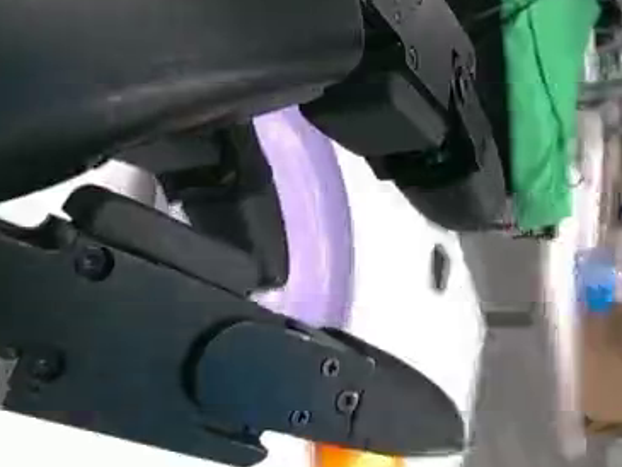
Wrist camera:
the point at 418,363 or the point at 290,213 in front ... the point at 290,213
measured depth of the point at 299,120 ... 417 mm
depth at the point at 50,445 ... 271 mm
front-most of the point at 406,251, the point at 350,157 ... the point at 350,157
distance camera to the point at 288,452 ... 428 mm
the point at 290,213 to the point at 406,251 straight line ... 231 mm
